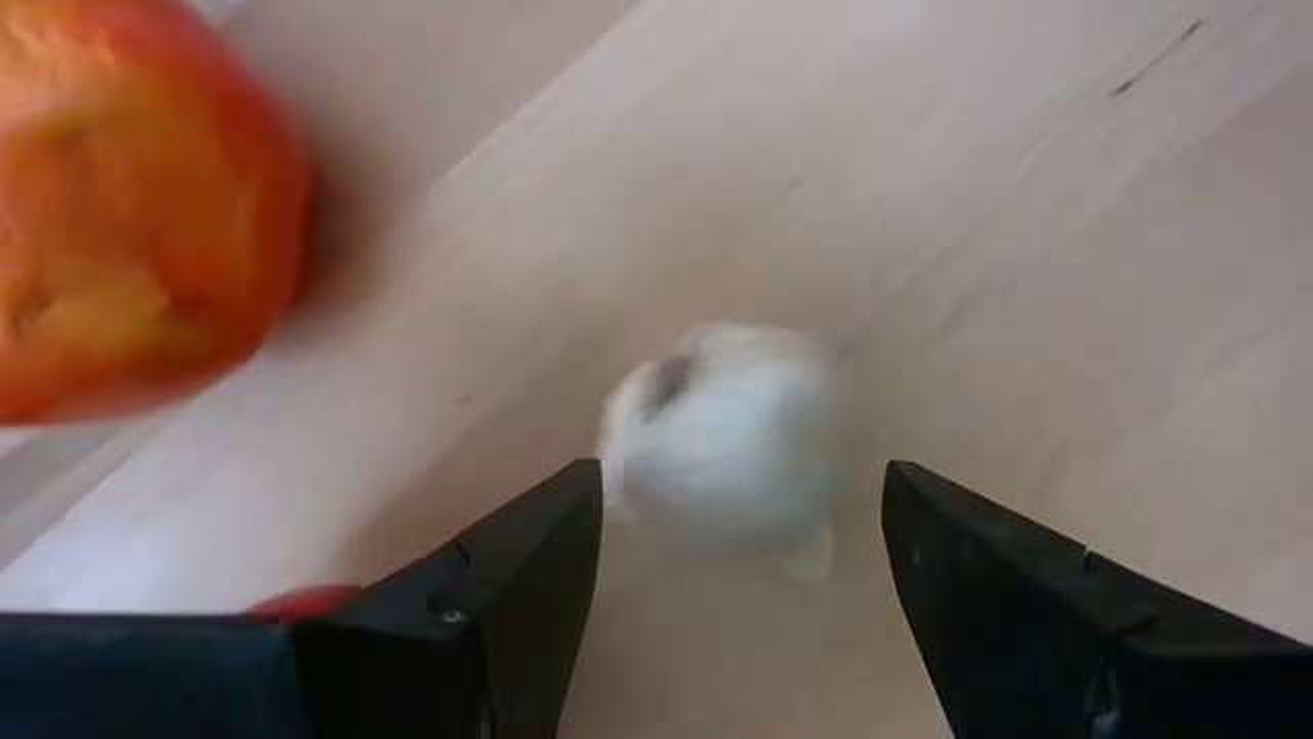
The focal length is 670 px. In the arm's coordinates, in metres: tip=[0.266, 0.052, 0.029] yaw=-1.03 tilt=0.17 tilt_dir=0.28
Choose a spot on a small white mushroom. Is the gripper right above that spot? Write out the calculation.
Small white mushroom: at (731, 444)
Going straight down, the gripper lands at: (703, 437)
Gap right in the image ≈ 0.006 m
Gap up in the image ≈ -0.002 m
Image right, in the arm's axes = (cos(yaw), sin(yaw)) = (cos(-1.03), sin(-1.03)) = (0.515, -0.857)
Image up, in the arm's axes = (-sin(yaw), cos(yaw)) = (0.857, 0.515)
Move = gap right × image right + gap up × image up = 0.006 × (0.515, -0.857) + (-0.002) × (0.857, 0.515) = (0.001, -0.006) m
New position = tip + move = (0.266, 0.052) + (0.001, -0.006) = (0.267, 0.046) m
Length of the move = √(0.001² + (-0.006)²) = 0.006 m
Lined up (within 0.02 m)? 0.006 < 0.02, so yes
